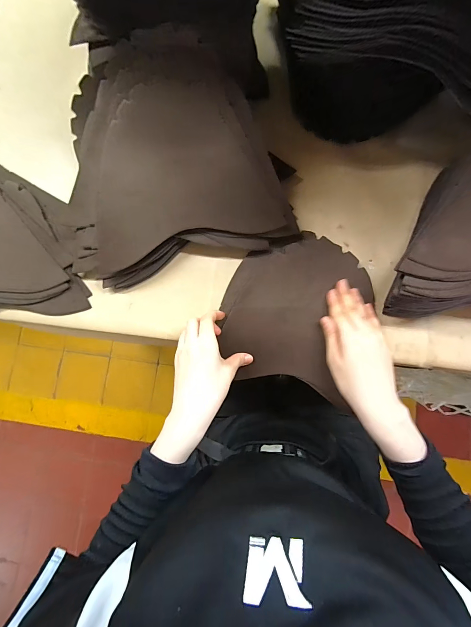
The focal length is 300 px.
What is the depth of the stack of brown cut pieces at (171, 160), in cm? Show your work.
Edge pixels: (122, 42), (122, 291)
Real size ≈ 34.2 cm
Apparent size = 291 − 42 = 249 px
Depth = focal length × real size ÷ apparent size = 300 × 34.2 ÷ 249 = 41.2 cm
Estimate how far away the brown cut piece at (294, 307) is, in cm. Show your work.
Edge pixels: (307, 232), (266, 376)
Real size ≈ 20.9 cm
Apparent size = √((307 − 266)² + (376 − 232)²) = 150 px
Depth = focal length × real size ÷ apparent size = 300 × 20.9 ÷ 150 = 41.8 cm
